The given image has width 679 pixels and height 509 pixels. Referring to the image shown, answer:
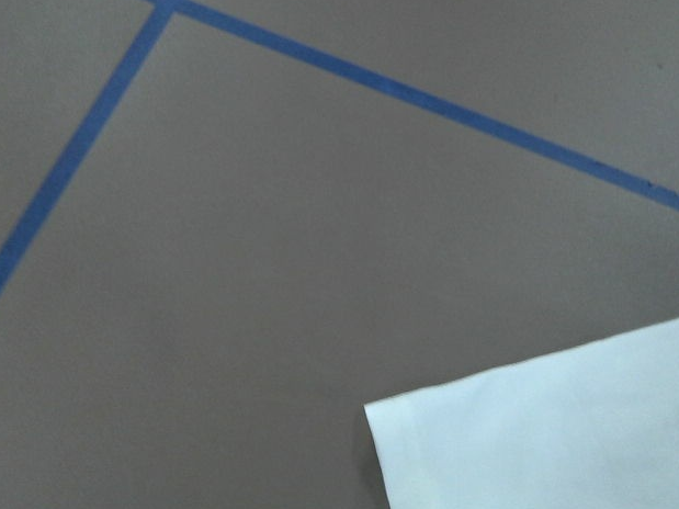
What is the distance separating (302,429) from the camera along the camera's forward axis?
0.692ft

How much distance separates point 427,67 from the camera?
0.269 metres

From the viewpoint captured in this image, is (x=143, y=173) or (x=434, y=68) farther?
(x=434, y=68)

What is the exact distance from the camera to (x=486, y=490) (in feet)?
0.693

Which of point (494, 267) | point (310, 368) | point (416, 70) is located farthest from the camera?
point (416, 70)

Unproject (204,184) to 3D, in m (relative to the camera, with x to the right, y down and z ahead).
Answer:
(-0.062, -0.032, 0.237)

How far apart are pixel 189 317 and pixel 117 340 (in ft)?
0.098

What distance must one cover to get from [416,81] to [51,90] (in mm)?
178

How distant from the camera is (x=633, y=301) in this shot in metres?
0.244

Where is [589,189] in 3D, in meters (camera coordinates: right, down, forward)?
(0.127, -0.033, 0.259)

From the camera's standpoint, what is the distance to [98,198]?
0.229m

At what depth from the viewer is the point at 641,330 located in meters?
0.240

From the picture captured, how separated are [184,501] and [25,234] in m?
0.132

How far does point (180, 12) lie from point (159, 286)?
0.143 metres

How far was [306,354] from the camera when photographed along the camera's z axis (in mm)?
220

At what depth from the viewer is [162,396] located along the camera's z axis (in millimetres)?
208

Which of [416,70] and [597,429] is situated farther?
[416,70]

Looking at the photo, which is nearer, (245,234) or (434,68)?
(245,234)

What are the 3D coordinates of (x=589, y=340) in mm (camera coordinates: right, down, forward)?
(116, 40, 236)

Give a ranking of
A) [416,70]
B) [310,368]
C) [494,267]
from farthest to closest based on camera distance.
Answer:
[416,70]
[494,267]
[310,368]

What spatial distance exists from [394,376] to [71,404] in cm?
13.2

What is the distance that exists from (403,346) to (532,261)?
0.077m

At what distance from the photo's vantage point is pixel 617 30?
291 mm
